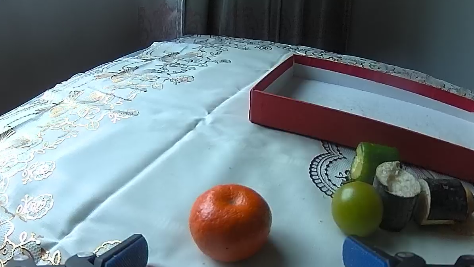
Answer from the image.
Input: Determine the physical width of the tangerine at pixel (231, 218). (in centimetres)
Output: about 4.4 centimetres
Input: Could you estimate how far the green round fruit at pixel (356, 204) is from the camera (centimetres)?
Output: about 16.5 centimetres
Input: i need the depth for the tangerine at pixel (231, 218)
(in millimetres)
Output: about 147 millimetres
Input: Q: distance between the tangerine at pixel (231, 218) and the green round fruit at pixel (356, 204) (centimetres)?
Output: about 7.5 centimetres
